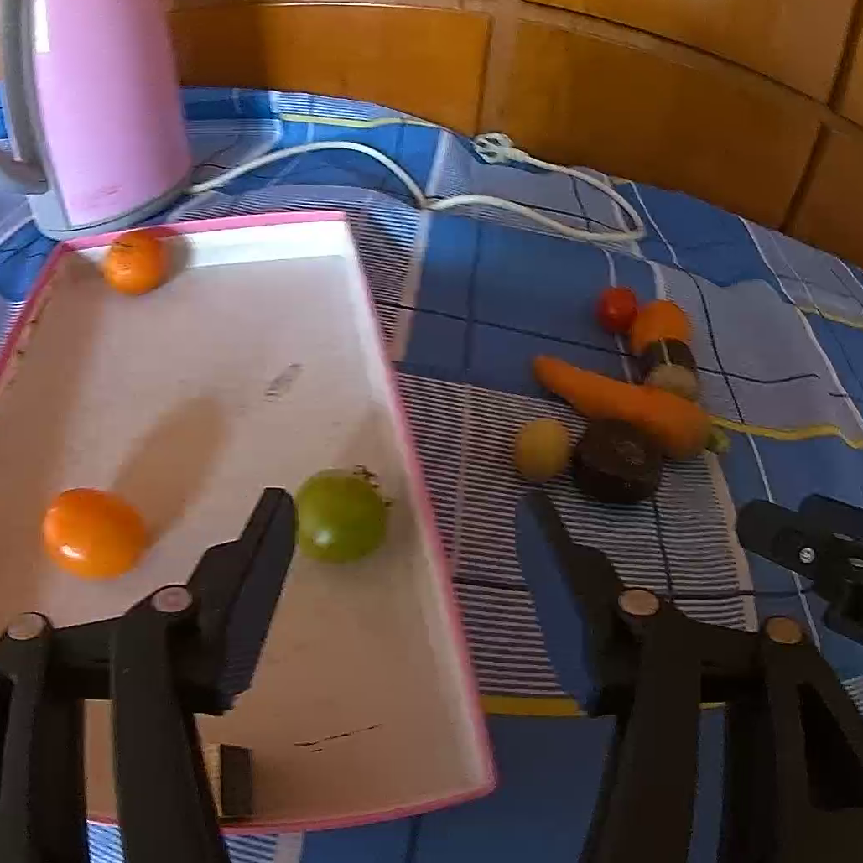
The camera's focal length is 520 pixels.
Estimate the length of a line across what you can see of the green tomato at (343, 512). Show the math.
Real size ≈ 3.2 cm
Edges: (339, 469), (348, 563)
Size in pixels = sqrt((348 - 339)^2 + (563 - 469)^2) = 94 px
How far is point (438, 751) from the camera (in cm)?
12.7
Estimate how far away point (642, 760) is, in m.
0.043
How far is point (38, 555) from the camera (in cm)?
15.5
